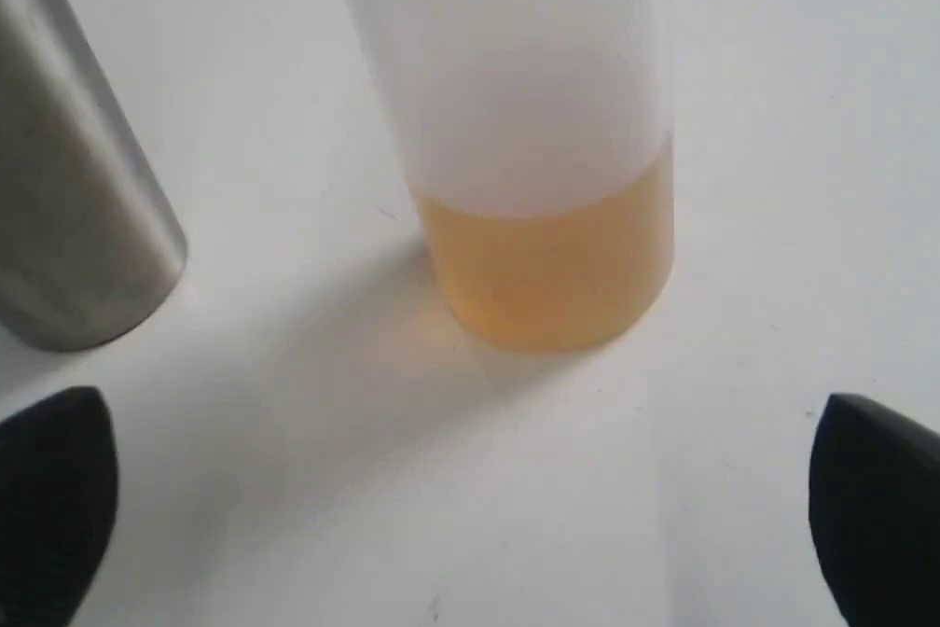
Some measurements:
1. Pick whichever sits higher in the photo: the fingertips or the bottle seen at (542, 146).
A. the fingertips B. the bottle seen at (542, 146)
B
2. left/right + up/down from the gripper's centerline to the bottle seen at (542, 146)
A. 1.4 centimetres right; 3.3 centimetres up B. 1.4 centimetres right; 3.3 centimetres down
A
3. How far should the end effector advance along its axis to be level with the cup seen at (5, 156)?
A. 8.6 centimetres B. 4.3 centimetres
A
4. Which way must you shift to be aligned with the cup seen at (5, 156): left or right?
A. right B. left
B
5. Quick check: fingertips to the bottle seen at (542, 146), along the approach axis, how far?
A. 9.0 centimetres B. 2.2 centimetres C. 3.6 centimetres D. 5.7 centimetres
D
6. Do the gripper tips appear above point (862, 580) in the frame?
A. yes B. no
A
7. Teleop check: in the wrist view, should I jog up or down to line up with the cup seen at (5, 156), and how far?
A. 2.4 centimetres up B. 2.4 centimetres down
A
